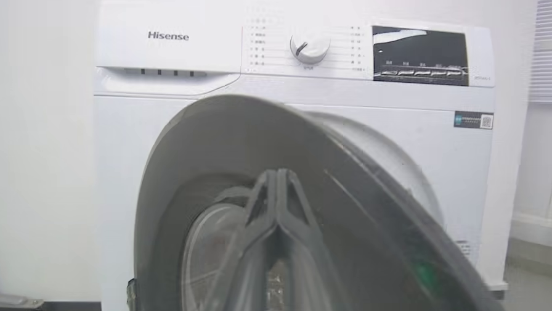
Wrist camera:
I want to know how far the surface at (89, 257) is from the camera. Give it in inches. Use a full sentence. From where the picture was taken, the surface at (89, 257) is about 40.7 inches away.
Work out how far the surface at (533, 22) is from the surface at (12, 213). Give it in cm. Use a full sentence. The segment joining the surface at (533, 22) and the surface at (12, 213) has a length of 197.9 centimeters.
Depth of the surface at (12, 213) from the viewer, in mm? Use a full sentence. The camera sees the surface at (12, 213) at a depth of 987 millimeters.
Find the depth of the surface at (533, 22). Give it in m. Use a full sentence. From the viewpoint of this photo, the surface at (533, 22) is 1.083 meters away.
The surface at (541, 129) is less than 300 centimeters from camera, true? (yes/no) Yes.
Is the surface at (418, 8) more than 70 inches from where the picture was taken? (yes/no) No.
